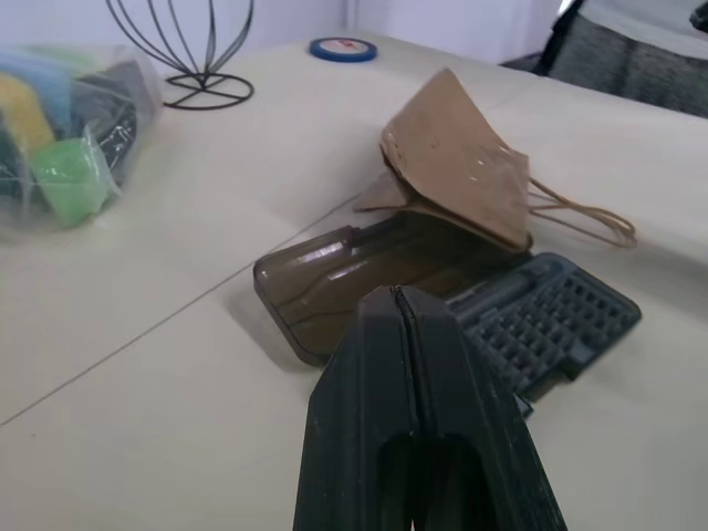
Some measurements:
In this image, the depth of the surface at (124, 219) is roughly 14 inches.
Of the pair the surface at (198, 79) and the surface at (33, 251), the one farther out is the surface at (198, 79).
Seen from the camera, the surface at (624, 226) lies at a depth of 15 inches.
In camera coordinates, the surface at (97, 215) has a depth of 14 inches.
